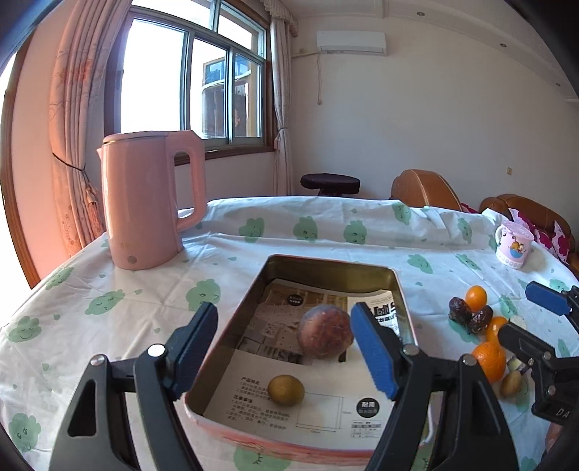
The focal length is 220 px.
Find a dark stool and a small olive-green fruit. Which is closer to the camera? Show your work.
Dark stool: pixel (329, 179), depth ≈ 204.6 cm
Small olive-green fruit: pixel (285, 390), depth ≈ 13.3 cm
Comparison: 13.3 < 204.6
Closer: small olive-green fruit
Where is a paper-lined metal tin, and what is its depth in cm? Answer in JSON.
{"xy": [396, 286], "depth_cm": 21.0}
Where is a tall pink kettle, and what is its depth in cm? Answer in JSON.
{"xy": [145, 199], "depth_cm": 28.3}
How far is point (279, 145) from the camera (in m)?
2.178
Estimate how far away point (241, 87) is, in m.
1.672
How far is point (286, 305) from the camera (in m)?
0.246
